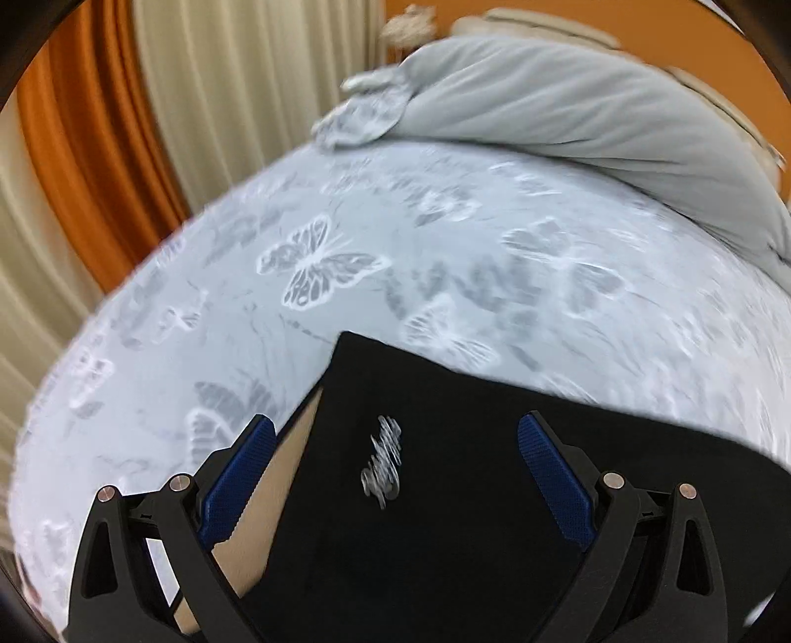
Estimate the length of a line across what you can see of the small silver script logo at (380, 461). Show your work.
Physical span ≈ 1.8 cm
Edge pixels: (368, 461), (401, 463)
Span in the image = √((401 - 368)² + (463 - 461)²) = 33 px
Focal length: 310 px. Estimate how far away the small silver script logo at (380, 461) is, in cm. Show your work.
Depth = focal length × physical span / span in the image = 310 × 1.8 / 33 = 16.9 cm
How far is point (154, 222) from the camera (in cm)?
68.4
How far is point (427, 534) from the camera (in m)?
0.136
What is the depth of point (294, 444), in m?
0.176
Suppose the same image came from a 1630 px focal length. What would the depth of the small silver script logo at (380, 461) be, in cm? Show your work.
Depth = focal length × physical span / span in the image = 1630 × 1.8 / 33 = 88.9 cm
